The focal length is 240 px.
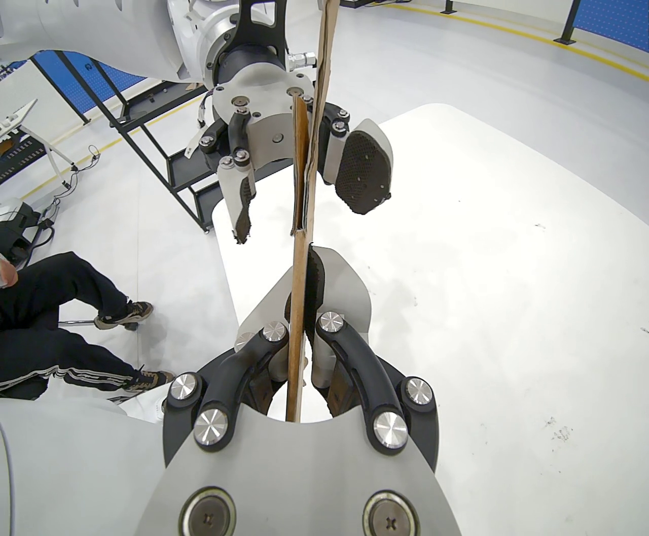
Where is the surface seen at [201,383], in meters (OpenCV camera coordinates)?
(-0.031, 0.035, 0.075)

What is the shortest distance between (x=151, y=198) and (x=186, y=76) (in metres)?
1.82

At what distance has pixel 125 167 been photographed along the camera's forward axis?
2140mm

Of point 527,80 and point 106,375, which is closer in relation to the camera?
point 106,375

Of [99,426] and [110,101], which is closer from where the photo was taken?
[99,426]

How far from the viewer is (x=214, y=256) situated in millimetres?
1316

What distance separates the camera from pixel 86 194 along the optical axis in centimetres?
208.1

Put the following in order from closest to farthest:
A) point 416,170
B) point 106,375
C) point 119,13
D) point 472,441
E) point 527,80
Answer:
1. point 119,13
2. point 472,441
3. point 416,170
4. point 106,375
5. point 527,80

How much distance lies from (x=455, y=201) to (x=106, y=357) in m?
1.09

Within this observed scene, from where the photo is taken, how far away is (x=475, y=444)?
23.1cm

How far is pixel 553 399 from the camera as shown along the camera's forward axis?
0.751ft

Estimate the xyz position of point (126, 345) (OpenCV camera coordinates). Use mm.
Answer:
(-832, 369, 1163)

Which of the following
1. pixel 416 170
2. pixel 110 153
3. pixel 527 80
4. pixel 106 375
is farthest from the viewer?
pixel 110 153

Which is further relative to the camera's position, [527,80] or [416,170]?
[527,80]

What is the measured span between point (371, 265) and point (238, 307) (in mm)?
216

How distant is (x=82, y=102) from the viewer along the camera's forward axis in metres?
3.00

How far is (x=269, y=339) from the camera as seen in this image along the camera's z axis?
0.08 meters

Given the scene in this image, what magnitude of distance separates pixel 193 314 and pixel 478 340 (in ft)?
3.78

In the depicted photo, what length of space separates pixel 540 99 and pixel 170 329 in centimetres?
258.5

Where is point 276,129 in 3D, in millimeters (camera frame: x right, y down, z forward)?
(-19, -93, 163)

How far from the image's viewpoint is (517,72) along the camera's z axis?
1555 millimetres

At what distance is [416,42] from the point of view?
2134 mm

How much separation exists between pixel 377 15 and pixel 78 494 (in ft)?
14.11
